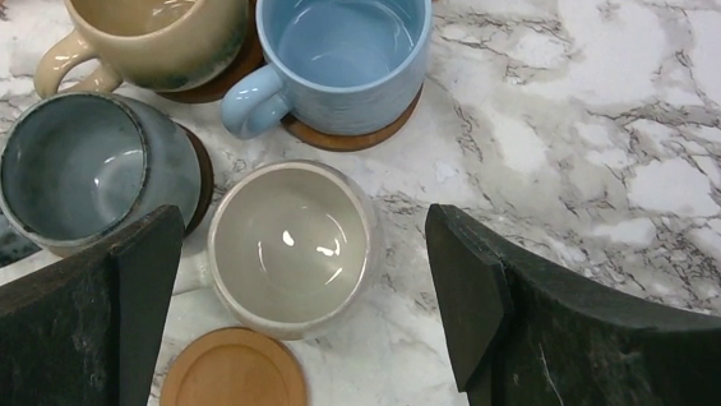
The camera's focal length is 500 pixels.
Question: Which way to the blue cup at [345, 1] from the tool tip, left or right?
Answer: right

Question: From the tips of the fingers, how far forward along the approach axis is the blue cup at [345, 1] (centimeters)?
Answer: 20.5

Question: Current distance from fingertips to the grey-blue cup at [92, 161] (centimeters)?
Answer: 22.0

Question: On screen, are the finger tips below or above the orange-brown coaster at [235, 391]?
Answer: above

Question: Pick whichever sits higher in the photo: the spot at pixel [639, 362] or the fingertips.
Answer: the fingertips

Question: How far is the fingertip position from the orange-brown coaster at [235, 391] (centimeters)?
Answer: 20.7

